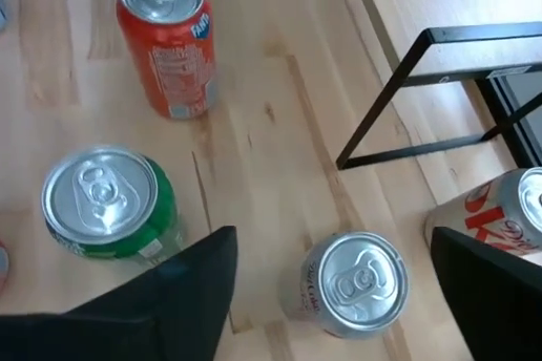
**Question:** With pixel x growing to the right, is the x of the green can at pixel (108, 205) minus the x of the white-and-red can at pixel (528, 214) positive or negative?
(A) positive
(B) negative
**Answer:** (B) negative

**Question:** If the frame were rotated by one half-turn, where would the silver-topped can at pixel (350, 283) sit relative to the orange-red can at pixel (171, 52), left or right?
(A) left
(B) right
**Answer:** (A) left

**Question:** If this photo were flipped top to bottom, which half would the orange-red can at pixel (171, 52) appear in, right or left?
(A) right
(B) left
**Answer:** (B) left

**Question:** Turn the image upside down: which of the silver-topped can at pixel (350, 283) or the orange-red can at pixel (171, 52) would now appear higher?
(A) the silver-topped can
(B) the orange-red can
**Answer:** (A) the silver-topped can

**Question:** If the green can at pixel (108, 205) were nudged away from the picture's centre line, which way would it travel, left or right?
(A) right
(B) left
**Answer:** (B) left

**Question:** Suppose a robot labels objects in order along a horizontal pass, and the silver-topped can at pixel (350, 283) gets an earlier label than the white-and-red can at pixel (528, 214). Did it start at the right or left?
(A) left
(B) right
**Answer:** (A) left

